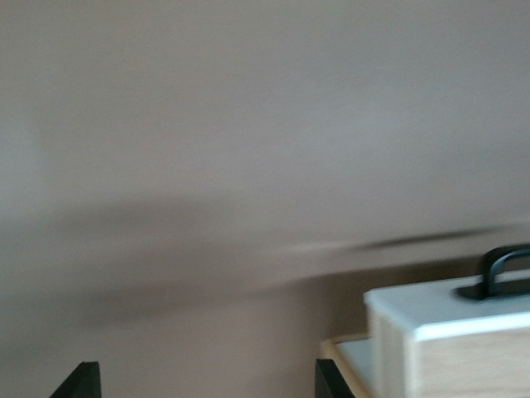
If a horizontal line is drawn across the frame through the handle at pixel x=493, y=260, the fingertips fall below it.
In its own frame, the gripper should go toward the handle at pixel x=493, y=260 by 220 mm to the right and 26 mm up.
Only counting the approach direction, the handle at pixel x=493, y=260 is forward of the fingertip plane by 128 mm.
